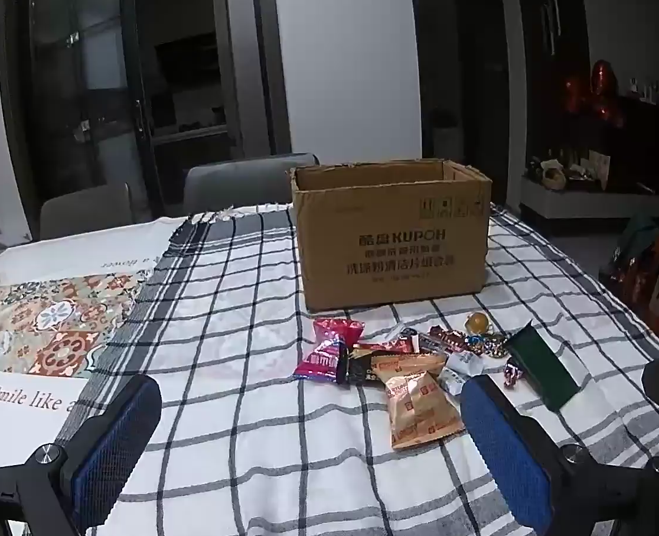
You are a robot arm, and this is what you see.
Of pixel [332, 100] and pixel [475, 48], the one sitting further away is pixel [475, 48].
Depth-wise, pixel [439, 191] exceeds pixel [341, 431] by 10 cm.
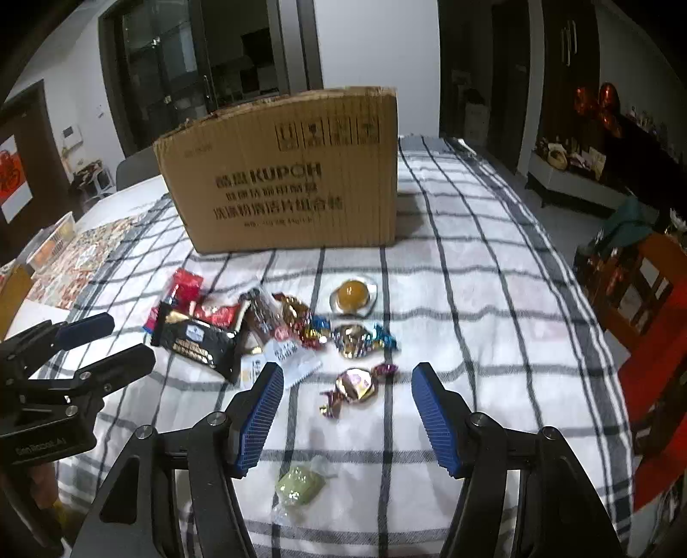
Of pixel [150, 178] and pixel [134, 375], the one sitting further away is pixel [150, 178].
